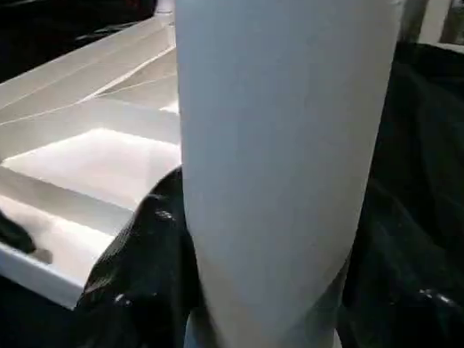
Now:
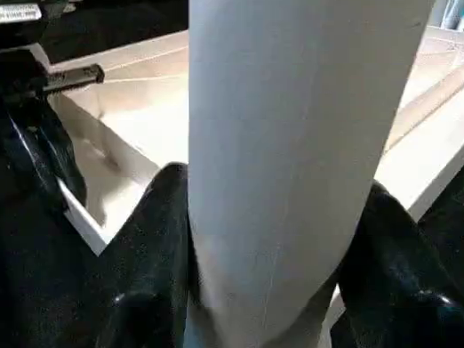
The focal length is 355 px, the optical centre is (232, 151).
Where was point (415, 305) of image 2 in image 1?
on the gripper
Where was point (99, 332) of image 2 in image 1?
on the gripper
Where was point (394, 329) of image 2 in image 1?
on the gripper
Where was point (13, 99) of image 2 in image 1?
out of view
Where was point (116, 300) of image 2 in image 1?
on the gripper
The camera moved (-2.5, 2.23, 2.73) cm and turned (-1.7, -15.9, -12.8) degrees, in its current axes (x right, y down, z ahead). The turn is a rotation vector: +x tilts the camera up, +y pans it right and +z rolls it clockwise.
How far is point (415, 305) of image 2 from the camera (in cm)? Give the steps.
Match in image 1: it moves with the camera, so can't triangulate
Depth by eye ≈ 5.3 cm
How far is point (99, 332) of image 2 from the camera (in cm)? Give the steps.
Match in image 1: it moves with the camera, so can't triangulate
Depth by eye ≈ 4.7 cm
